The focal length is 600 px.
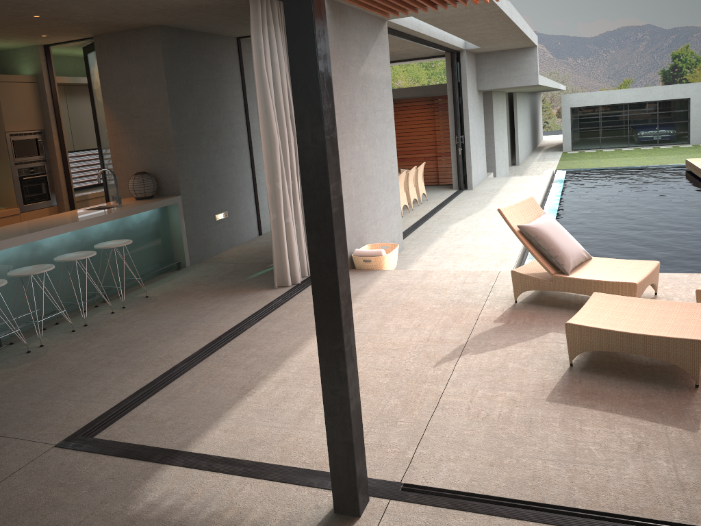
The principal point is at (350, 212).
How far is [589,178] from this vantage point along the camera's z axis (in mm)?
14741

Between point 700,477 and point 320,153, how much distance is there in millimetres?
2218

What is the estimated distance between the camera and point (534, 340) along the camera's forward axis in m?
4.38

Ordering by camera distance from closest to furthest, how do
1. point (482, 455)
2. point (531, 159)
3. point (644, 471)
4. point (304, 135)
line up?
point (304, 135)
point (644, 471)
point (482, 455)
point (531, 159)

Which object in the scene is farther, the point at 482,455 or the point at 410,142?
the point at 410,142

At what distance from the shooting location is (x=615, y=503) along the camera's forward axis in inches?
101

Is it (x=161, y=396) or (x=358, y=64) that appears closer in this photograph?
(x=161, y=396)

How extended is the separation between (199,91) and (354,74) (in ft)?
7.07

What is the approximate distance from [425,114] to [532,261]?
46.2 feet

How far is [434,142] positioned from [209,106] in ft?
39.3

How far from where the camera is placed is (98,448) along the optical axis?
3359 mm

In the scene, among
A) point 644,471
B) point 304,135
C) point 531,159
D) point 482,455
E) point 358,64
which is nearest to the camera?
point 304,135

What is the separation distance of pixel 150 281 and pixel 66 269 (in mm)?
1156

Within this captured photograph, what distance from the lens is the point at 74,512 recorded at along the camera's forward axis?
2809mm

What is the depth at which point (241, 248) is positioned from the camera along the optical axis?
841cm

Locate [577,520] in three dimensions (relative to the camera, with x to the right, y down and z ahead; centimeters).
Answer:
(92, 125, 246)

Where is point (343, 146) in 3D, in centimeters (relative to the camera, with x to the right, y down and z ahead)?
(-7, -73, 680)

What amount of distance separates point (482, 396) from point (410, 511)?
1.15m

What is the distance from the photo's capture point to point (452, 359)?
4.19m

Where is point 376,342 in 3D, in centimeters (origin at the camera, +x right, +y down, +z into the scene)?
(20, 99, 462)

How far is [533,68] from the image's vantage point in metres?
14.9

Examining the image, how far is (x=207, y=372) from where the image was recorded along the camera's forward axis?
4334 mm

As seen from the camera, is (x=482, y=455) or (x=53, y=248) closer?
(x=482, y=455)
